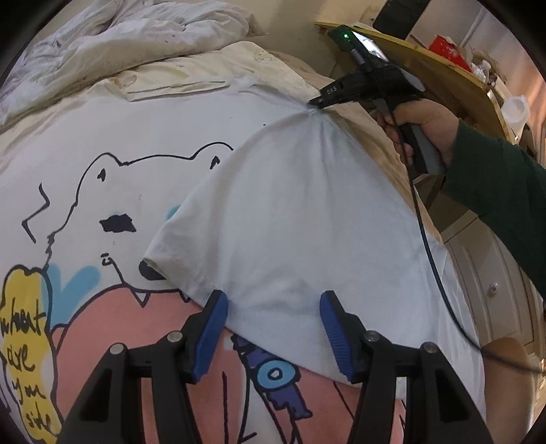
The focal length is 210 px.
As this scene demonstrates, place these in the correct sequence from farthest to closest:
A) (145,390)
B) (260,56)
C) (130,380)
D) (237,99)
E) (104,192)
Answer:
(260,56) → (237,99) → (104,192) → (145,390) → (130,380)

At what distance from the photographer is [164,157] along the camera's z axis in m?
0.142

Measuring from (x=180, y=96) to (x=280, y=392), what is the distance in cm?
30.1

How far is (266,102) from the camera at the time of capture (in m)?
0.234

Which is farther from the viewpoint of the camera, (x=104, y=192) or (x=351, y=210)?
(x=351, y=210)

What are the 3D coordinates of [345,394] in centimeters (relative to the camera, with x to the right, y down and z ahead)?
(4.5, 10.0, 9.7)

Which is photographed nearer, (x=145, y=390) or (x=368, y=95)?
(x=145, y=390)

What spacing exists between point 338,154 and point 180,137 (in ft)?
0.531

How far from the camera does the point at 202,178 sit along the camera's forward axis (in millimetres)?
142

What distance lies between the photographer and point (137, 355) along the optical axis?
61 mm

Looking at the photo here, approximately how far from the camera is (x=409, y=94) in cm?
14.8

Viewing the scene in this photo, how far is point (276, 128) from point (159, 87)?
18.2 cm

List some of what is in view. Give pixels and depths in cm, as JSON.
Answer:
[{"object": "bed", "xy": [212, 75], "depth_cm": 24.9}]

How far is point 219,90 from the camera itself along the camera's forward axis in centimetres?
22.6

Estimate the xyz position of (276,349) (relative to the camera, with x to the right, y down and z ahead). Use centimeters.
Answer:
(0.2, 6.4, 10.3)

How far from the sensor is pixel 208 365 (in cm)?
7.2

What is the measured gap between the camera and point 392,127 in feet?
0.635

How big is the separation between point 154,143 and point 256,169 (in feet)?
0.307
